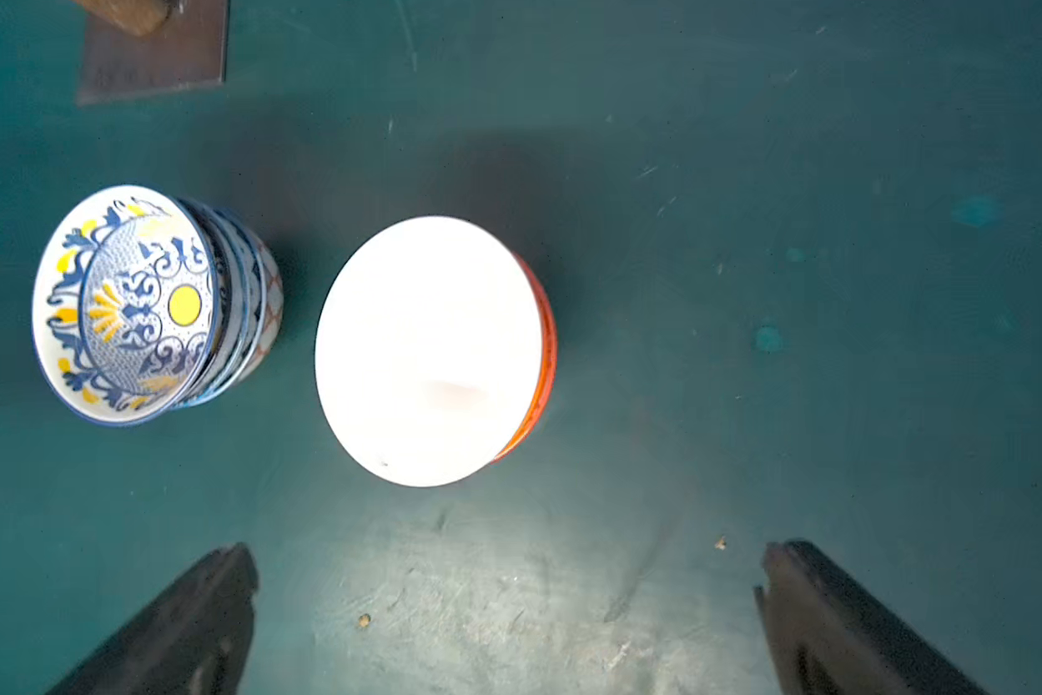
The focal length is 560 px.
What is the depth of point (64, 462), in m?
0.429
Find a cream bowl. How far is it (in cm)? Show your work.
Location: (429, 350)
Edge pixels: (372, 237), (491, 462)
Size in pixels = sqrt((491 - 372)^2 + (462 - 237)^2) = 255 px
Real size: about 11.0 cm
Distance from the camera = focal length * real size / size in pixels = 560 * 11.0 / 255 = 24.2 cm
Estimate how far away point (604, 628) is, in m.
0.312
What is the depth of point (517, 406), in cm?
25.0
